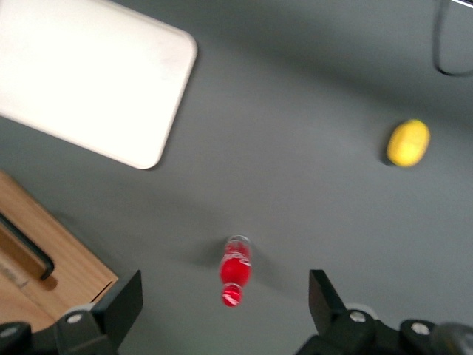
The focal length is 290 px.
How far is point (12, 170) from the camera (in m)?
0.576
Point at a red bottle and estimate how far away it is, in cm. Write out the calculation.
Pixel: (235, 271)
Opposite edges: (219, 271), (251, 271)
Span in pixels = 251 - 219 = 32 px
True span ~ 5.5 cm
Distance from the camera = focal length * true span / span in pixels = 290 * 5.5 / 32 = 49.8 cm
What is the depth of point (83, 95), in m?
0.545
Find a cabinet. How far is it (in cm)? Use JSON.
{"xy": [41, 267], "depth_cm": 48.2}
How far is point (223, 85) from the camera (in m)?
0.537
